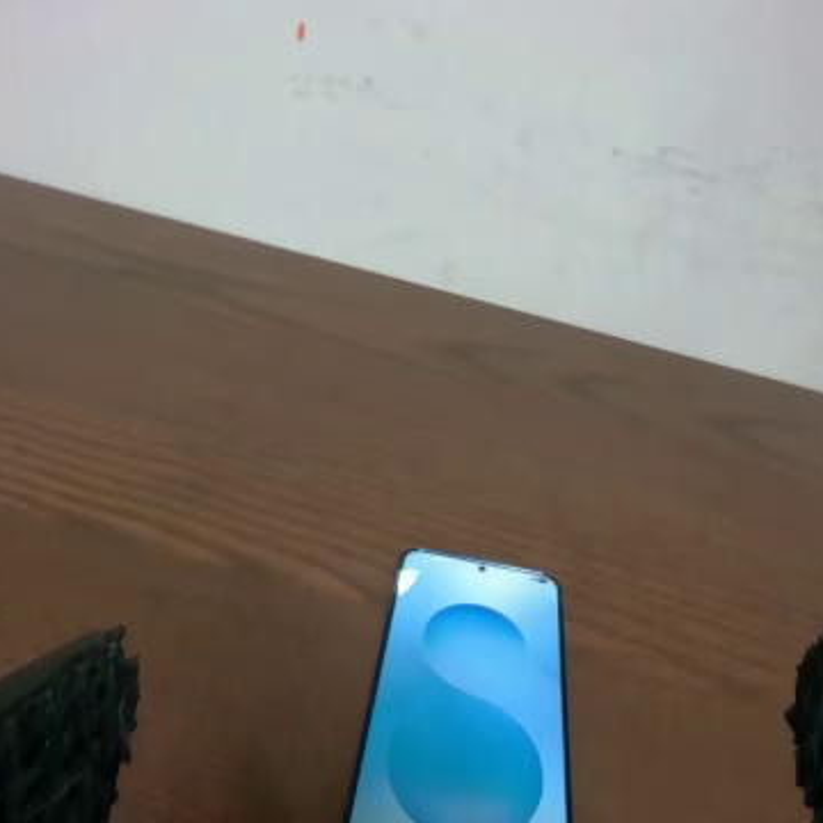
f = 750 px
**Forward distance along the gripper's axis, fingertips to the phone at (462, 746)? A rough figure will do.**
approximately 11 cm

**What left-right and up-down translation of the end effector aligns it with the phone at (462, 746), leaving depth alone? A rough figure will do.**
0 cm to the left, 15 cm down

